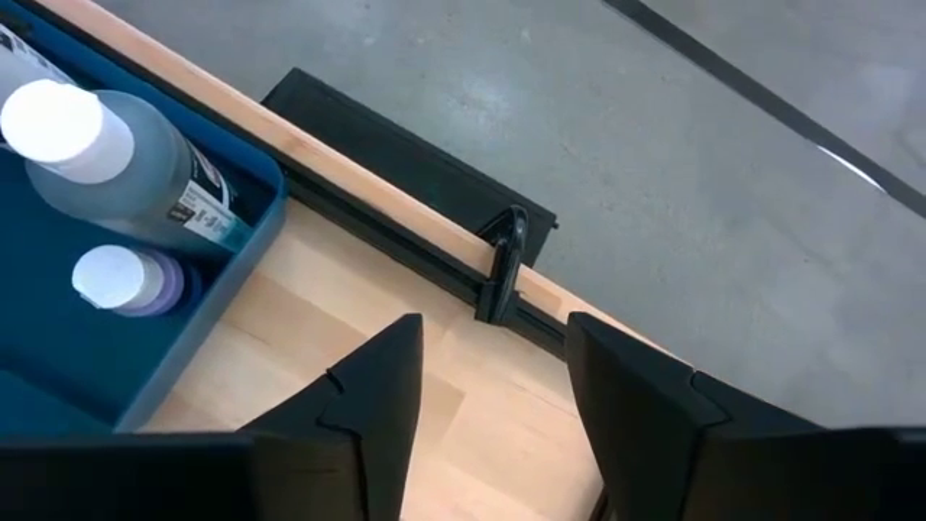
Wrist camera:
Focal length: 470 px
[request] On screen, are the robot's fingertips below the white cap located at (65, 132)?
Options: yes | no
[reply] yes
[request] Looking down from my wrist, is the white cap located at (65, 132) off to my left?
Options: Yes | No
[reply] Yes
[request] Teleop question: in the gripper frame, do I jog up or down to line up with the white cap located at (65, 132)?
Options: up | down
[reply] up
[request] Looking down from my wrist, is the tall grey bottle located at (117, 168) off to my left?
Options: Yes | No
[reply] Yes
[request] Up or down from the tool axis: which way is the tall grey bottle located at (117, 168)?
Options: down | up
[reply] up
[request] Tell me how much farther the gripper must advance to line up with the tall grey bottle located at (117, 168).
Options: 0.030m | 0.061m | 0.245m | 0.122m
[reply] 0.061m
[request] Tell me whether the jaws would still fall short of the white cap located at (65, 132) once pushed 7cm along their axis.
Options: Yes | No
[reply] No
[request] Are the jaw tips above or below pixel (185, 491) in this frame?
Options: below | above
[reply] above
